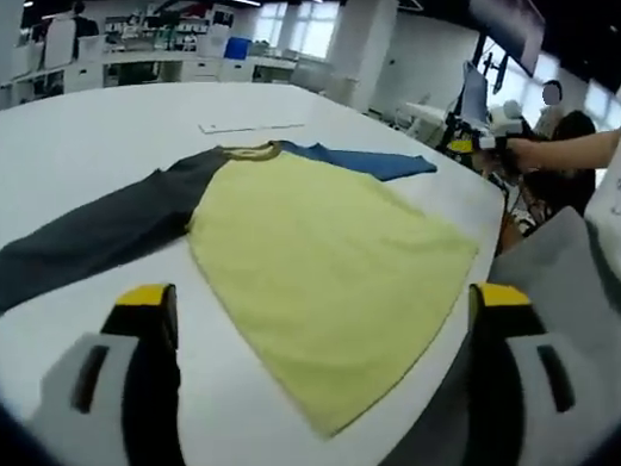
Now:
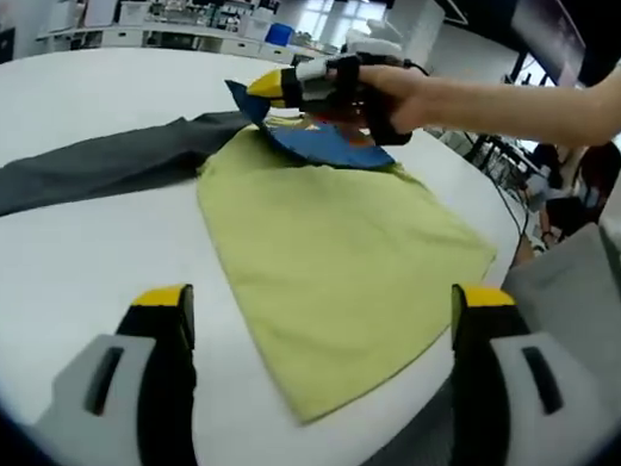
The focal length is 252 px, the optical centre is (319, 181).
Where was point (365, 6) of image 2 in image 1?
[319, 6]
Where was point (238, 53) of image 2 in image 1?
[199, 73]
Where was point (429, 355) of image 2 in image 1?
[427, 357]
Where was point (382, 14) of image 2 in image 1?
[336, 12]
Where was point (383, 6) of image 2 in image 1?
[336, 4]
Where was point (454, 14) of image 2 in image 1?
[409, 3]
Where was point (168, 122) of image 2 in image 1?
[145, 176]
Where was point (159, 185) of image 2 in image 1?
[153, 246]
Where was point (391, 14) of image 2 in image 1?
[346, 11]
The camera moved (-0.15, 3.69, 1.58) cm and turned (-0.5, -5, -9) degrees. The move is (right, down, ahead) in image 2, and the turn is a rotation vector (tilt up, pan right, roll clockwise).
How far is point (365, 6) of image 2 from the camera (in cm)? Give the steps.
Match in image 1: (319, 6)
Lens distortion: too large to triangulate
Depth: about 517.9 cm
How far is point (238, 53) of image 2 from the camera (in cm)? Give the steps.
Match in image 1: (199, 73)
Lens distortion: too large to triangulate
Depth: about 213.3 cm
